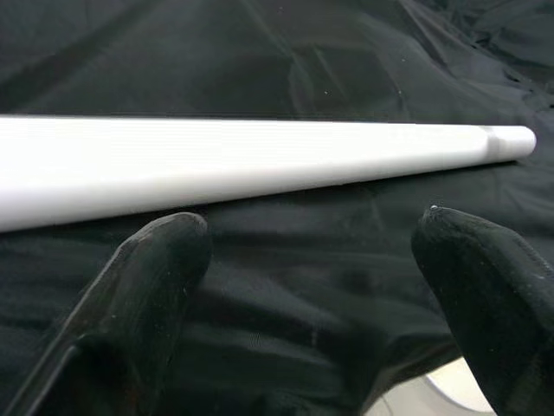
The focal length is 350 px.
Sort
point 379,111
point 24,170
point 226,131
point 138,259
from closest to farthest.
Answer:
1. point 138,259
2. point 24,170
3. point 226,131
4. point 379,111

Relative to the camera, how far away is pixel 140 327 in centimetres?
6.2

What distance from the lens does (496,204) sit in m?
0.23

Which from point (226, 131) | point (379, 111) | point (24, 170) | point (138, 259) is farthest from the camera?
point (379, 111)

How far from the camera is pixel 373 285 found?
14.9 cm

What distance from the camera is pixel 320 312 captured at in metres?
0.13

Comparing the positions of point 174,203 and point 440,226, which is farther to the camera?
point 174,203

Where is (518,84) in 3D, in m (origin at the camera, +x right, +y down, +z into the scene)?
(0.303, -0.153, 0.445)

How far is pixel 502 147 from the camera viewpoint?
10.00 inches

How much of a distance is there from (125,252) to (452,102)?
325 mm

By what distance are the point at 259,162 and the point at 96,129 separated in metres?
0.06

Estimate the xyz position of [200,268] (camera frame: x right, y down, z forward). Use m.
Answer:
(-0.022, 0.017, 0.096)

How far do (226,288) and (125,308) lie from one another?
6.8 cm

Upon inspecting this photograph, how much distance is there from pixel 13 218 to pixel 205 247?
0.191 feet

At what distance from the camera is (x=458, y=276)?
0.257 ft

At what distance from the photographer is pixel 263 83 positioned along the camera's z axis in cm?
23.0

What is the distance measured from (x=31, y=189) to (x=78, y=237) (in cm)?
2.4

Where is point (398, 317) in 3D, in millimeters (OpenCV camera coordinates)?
(49, 47, 144)

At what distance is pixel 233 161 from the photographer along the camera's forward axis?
0.13m

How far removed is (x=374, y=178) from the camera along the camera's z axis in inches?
7.33

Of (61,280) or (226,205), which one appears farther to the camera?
(226,205)

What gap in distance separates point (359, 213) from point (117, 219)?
0.11 m

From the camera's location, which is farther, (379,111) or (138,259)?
(379,111)
